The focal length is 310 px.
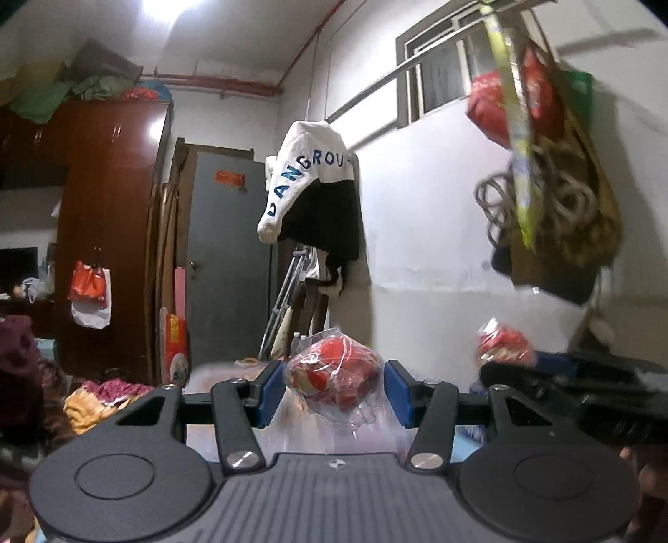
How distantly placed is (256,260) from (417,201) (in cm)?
189.3

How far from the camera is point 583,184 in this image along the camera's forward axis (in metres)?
0.382

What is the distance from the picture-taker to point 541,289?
0.516 meters

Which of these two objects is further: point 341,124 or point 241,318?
point 241,318

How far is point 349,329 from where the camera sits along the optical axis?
154.0 centimetres

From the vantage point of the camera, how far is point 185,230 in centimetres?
240.4

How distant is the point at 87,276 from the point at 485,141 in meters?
2.421

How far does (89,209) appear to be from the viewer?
1.699 m

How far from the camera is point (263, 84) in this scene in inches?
101.33

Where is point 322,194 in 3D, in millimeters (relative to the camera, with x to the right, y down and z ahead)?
(-49, -458, 1356)

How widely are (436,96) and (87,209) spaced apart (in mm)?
2340

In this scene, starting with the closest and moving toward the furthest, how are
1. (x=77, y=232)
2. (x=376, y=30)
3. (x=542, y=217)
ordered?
(x=542, y=217) < (x=376, y=30) < (x=77, y=232)

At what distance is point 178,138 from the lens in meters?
2.416

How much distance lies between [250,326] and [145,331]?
963mm

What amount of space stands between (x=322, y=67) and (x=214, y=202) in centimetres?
142.8

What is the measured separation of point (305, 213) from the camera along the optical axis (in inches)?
50.62

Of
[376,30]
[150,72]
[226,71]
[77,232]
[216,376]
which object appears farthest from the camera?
[226,71]

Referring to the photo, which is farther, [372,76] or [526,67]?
[372,76]

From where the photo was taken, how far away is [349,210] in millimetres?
1432

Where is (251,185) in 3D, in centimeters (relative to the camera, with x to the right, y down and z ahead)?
(-73.8, -99.8, 260.6)

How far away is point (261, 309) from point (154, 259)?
1060mm

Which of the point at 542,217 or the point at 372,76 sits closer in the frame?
the point at 542,217

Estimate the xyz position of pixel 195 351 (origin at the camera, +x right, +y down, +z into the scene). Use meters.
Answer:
(-1.189, 0.477, 2.469)
